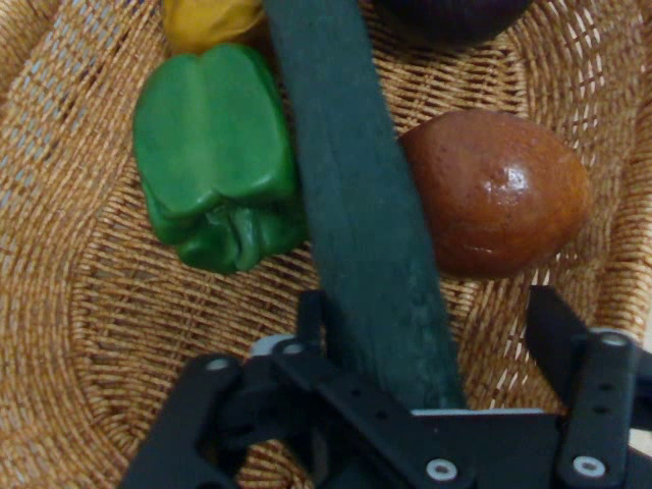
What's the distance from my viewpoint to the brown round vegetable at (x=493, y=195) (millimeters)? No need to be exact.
213 millimetres
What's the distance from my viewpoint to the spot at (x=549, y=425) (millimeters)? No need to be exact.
114 millimetres
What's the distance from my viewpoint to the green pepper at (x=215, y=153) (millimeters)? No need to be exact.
227 millimetres
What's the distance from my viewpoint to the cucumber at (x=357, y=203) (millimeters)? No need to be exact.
178 millimetres
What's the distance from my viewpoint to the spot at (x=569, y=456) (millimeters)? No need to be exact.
96 millimetres
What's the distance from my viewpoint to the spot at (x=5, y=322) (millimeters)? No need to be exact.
262 millimetres
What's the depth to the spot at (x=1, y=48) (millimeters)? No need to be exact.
247 millimetres
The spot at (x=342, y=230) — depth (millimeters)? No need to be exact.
179 millimetres
